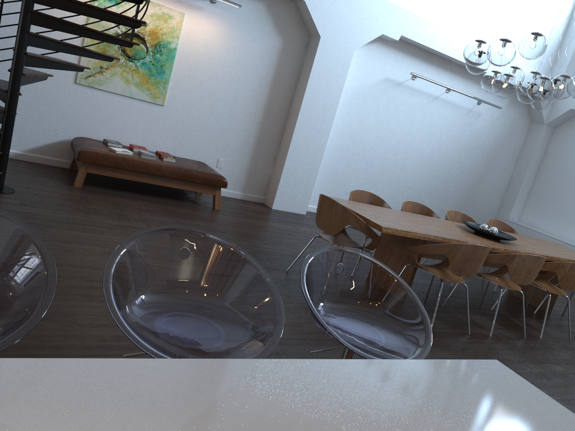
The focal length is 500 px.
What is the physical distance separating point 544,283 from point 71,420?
18.2 ft

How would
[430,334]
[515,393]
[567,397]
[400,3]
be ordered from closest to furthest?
[515,393], [430,334], [567,397], [400,3]

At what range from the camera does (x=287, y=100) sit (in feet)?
24.1

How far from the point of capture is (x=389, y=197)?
877 centimetres

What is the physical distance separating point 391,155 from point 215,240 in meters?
7.27

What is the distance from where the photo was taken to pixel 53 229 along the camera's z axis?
4.10 m

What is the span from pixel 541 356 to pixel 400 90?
4.99 metres

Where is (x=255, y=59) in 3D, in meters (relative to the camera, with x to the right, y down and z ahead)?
(-0.45, -2.18, 6.94)

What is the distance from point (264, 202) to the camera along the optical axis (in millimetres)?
7692

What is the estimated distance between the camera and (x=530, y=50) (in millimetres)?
4470

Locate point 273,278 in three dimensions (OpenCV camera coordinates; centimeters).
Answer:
(-12, 56, 448)

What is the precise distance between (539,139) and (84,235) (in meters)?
8.65

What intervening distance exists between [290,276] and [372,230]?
88 cm

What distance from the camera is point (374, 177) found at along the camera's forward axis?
27.8 ft

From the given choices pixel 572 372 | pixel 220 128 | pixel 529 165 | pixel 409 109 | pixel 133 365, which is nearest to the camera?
pixel 133 365

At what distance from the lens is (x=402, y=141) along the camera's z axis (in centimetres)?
851

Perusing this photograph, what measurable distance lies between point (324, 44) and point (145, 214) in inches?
141

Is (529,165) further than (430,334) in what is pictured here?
Yes

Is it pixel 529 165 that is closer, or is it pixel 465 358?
pixel 465 358

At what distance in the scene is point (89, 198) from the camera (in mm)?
5257

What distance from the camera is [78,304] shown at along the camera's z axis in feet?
9.90

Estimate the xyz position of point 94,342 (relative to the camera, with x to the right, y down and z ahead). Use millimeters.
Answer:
(-1036, 681, 2667)

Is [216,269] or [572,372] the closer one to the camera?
[216,269]
